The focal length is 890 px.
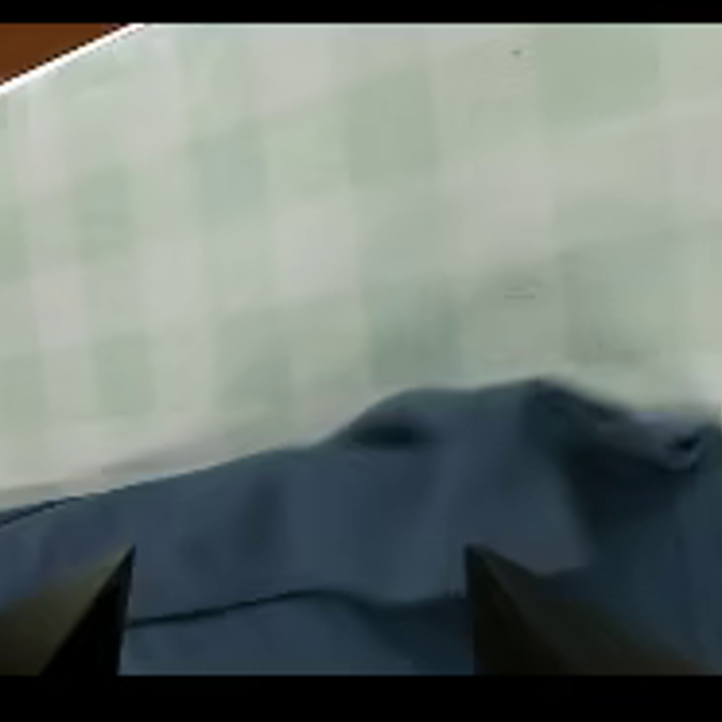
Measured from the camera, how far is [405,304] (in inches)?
13.70

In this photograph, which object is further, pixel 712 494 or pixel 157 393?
pixel 157 393

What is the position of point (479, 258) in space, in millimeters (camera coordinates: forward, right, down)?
(334, 43, -38)

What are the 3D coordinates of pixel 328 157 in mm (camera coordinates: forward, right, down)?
(365, -14, -83)

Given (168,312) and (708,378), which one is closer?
(708,378)

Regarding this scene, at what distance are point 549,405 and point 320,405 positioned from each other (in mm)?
97

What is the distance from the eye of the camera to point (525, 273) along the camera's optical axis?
1.065ft

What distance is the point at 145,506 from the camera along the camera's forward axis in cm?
39.3

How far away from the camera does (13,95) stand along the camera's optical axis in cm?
46.0

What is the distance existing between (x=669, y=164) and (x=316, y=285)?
13.9 centimetres

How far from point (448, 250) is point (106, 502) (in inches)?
7.76

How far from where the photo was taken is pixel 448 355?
34.0cm

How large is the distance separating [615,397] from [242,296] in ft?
0.53

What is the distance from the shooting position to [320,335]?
367mm

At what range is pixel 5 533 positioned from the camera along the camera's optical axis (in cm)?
44.0

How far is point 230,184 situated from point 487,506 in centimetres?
17.9

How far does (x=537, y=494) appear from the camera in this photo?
0.31 m

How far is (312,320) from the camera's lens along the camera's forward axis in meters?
0.37

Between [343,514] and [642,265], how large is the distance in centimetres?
14.1

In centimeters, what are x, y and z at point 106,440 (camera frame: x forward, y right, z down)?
(43.0, -12.5, 3.9)

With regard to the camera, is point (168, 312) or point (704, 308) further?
point (168, 312)
